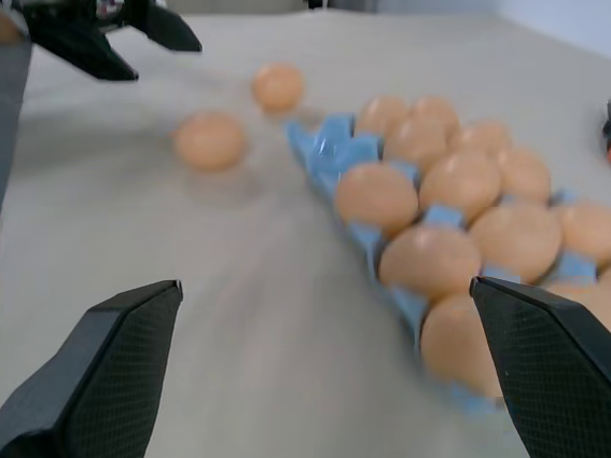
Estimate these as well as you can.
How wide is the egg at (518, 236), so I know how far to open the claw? 3.9 centimeters
